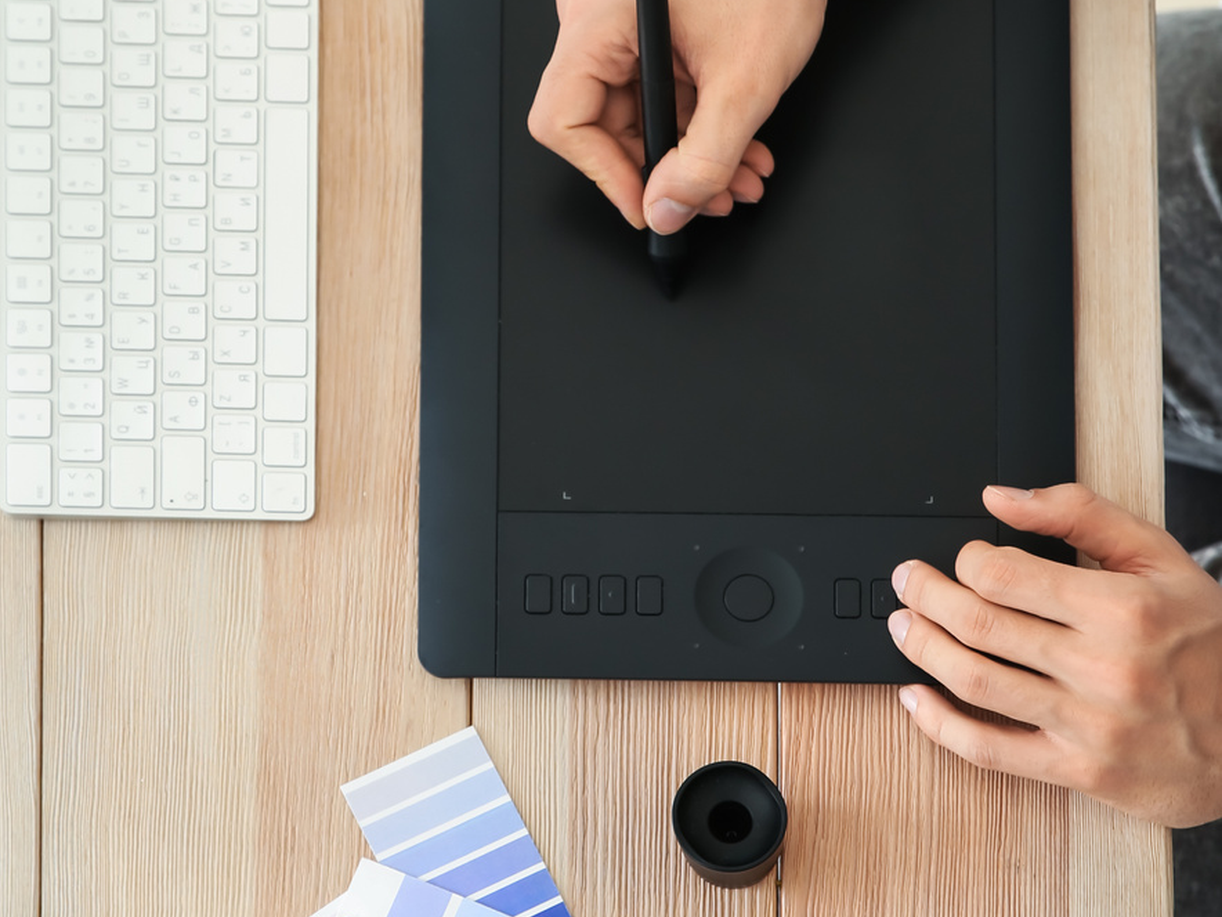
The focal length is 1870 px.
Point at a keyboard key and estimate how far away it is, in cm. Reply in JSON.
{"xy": [286, 215], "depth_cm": 82.9}
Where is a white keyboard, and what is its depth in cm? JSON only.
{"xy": [158, 194], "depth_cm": 82.9}
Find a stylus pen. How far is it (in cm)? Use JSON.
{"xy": [654, 87], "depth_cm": 75.2}
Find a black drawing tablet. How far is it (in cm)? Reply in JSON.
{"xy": [778, 304], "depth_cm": 80.9}
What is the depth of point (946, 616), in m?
0.78
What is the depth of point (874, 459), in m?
0.80
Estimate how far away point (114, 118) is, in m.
0.83
